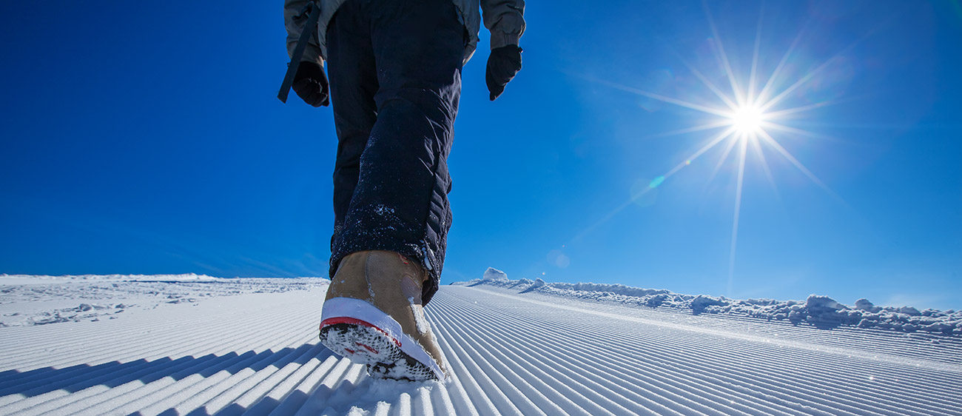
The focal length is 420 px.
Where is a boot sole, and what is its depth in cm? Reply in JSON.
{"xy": [374, 341], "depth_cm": 64.0}
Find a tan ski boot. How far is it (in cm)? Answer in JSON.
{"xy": [381, 317], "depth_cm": 64.6}
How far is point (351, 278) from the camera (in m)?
0.67
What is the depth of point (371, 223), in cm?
71.2
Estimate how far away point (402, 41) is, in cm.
94.9
